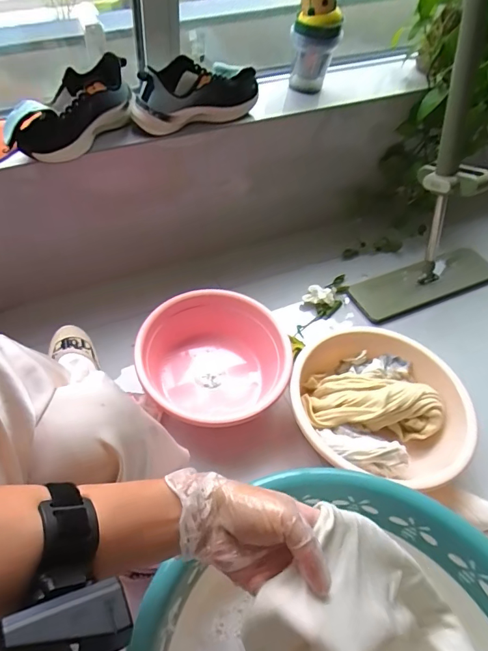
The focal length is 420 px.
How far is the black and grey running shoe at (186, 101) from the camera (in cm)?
84.0
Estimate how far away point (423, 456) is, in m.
0.77
